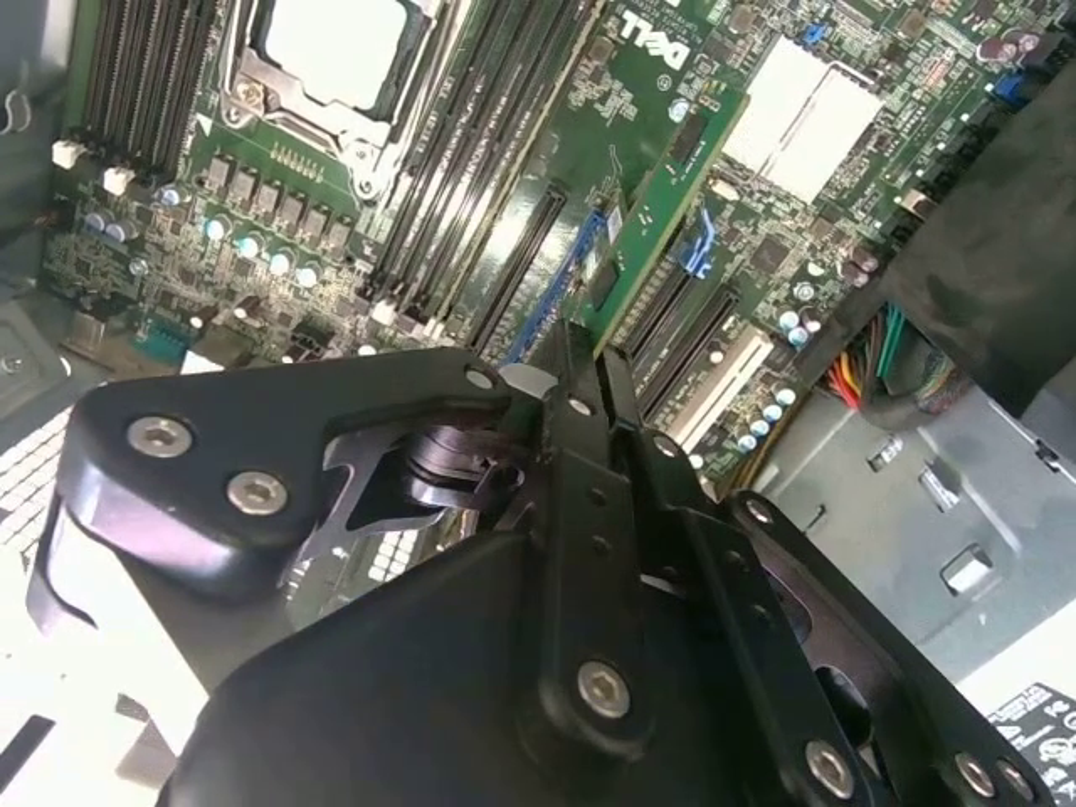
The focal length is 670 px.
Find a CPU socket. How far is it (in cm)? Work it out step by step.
Location: (342, 74)
Edges: (221, 100), (426, 100)
Span in pixels = 426 - 221 = 205 px
Actual span: about 8.0 cm
Distance from the camera = focal length * actual span / span in pixels = 670 * 8.0 / 205 = 26.1 cm
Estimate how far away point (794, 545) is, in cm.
11.8
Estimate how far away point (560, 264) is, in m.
0.276
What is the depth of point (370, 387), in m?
0.100
